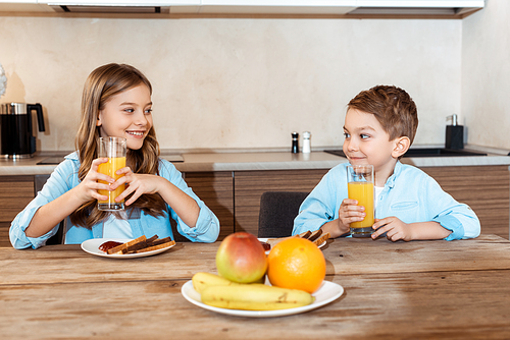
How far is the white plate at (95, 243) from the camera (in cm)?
107.6
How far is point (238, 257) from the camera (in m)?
0.722
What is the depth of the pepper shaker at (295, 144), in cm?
271.3
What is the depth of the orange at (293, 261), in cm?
76.2
